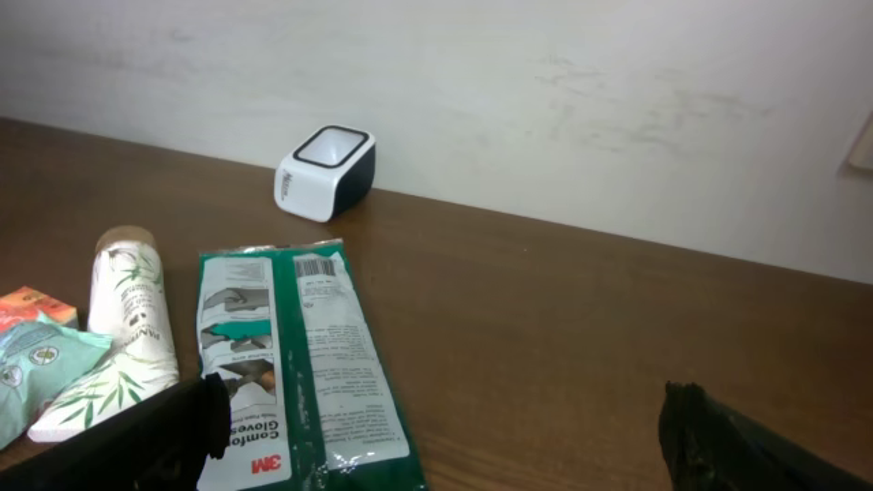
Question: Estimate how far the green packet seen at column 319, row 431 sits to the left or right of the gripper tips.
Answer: left by 0.069 meters

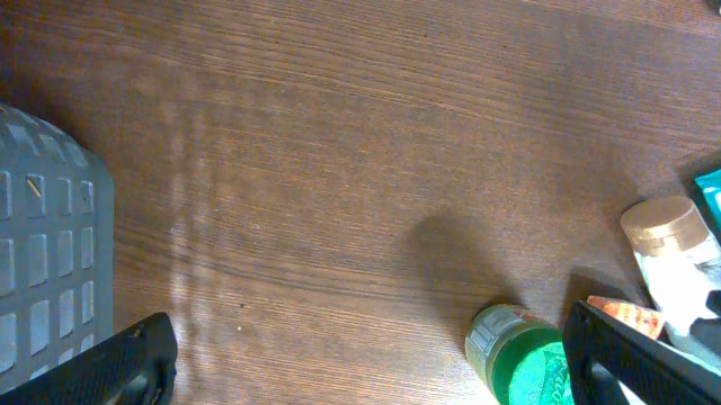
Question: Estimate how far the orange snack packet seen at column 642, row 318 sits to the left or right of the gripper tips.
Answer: right by 0.222 meters

